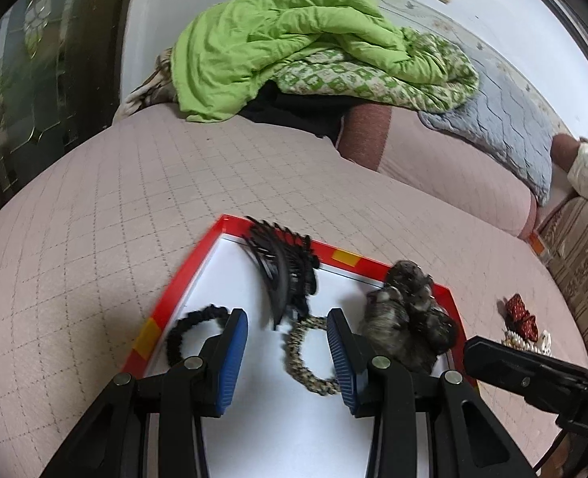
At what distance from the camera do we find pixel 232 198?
0.30m

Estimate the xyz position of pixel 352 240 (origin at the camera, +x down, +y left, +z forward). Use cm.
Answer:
(0.2, -7.3, 30.6)

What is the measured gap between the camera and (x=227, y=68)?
0.42 metres

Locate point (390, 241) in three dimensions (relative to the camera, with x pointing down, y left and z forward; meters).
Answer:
(0.003, -0.137, 0.332)

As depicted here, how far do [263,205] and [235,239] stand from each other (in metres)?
0.09

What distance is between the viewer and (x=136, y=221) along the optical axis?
0.744 feet

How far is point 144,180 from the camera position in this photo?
28.6cm

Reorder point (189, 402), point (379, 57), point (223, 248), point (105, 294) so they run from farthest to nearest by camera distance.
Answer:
1. point (379, 57)
2. point (223, 248)
3. point (105, 294)
4. point (189, 402)

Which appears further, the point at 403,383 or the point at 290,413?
the point at 290,413

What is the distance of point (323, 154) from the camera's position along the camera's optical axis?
0.50 m

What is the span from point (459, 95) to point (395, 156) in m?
0.28

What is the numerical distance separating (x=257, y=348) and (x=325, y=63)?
0.63 metres

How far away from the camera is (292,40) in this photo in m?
0.46

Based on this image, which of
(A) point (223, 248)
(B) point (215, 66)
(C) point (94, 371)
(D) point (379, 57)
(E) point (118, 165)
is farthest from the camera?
(D) point (379, 57)

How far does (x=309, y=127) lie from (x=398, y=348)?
545 mm

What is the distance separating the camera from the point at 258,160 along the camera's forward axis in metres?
0.40

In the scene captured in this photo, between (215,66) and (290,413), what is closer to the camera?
(290,413)

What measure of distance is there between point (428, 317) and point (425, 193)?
0.48 m

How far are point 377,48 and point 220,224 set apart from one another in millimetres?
589

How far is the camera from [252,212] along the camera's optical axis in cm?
29.1

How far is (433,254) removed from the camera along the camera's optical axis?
0.34m

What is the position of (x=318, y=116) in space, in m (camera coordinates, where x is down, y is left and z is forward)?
(-0.308, -0.063, 0.568)

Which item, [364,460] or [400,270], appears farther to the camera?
[400,270]
